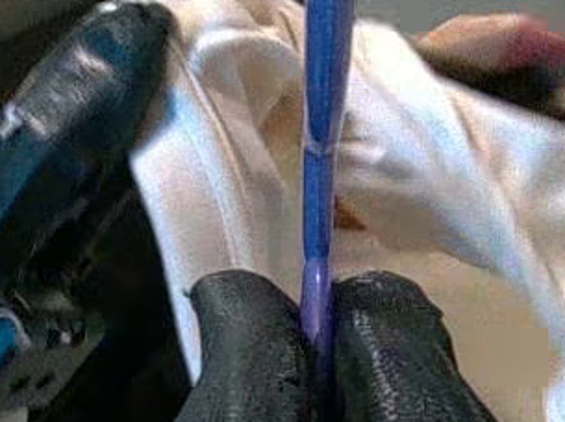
What's the distance to the spot at pixel (36, 287) from the camera position in m?
roughly 0.194 m
What's the distance to the spot at pixel (212, 104) from the camera position in m?
roughly 0.172 m
What's the distance to the spot at pixel (430, 308) from the camera position in m?
roughly 0.086 m
What's the distance to the spot at pixel (65, 200) from the camera position in m?
roughly 0.178 m
What's the distance to the spot at pixel (215, 43) from the camera position in m?
roughly 0.175 m
What's the distance to the spot at pixel (328, 43) from the camera position in m?
roughly 0.081 m
Based on this photo, what's the distance between the spot at pixel (430, 308) and the spot at pixel (467, 389) in m?
roughly 0.017 m
